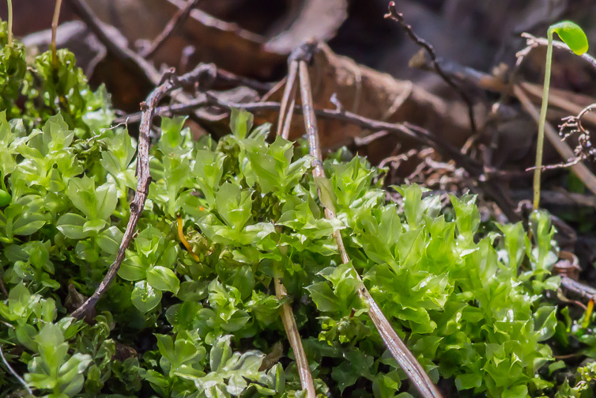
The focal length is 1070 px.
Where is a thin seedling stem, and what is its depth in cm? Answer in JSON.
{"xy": [542, 128], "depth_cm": 12.5}
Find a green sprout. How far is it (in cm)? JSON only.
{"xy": [578, 48], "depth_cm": 11.7}
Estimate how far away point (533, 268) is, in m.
0.12
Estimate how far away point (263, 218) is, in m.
0.11
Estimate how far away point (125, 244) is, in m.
0.10
